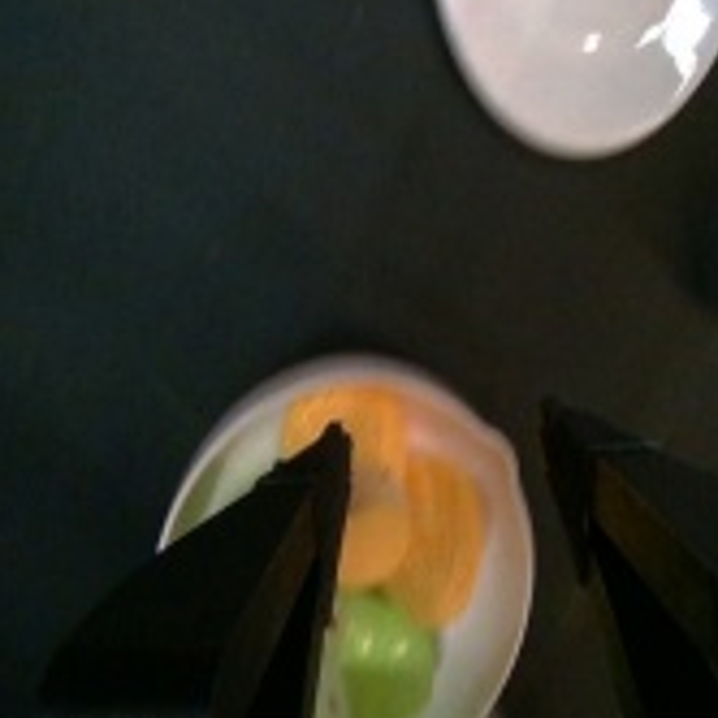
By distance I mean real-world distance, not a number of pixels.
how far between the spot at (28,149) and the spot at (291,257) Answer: The 3D distance between the spot at (28,149) and the spot at (291,257) comes to 8.5cm.
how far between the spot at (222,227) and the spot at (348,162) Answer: The 3D distance between the spot at (222,227) and the spot at (348,162) comes to 4.5cm.
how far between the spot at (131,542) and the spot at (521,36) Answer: The 3D distance between the spot at (131,542) and the spot at (521,36) comes to 19.3cm.
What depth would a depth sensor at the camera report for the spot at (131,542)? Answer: The camera sees the spot at (131,542) at a depth of 25.9cm.
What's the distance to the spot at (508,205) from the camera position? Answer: The spot at (508,205) appears at a camera distance of 23.9cm.
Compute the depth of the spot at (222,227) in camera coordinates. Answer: Along the camera's viewing axis, the spot at (222,227) is 23.3cm out.
